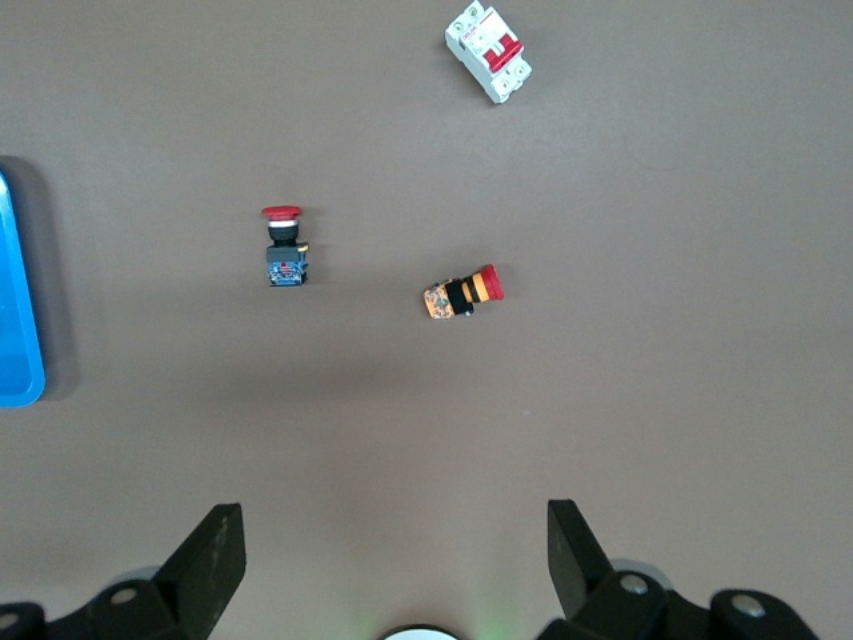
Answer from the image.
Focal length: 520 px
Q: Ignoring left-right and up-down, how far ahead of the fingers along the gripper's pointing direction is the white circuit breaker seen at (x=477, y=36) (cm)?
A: ~29.7 centimeters
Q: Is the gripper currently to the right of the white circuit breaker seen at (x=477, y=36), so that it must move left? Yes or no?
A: no
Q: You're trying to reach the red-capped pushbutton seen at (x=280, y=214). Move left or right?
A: left
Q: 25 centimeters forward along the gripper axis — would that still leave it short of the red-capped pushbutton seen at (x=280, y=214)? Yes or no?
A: yes
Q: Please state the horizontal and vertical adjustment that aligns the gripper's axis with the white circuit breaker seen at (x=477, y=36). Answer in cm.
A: right by 5.4 centimeters, up by 26.6 centimeters
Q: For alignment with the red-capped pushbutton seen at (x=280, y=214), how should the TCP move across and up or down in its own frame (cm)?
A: left by 13.0 centimeters, up by 12.5 centimeters
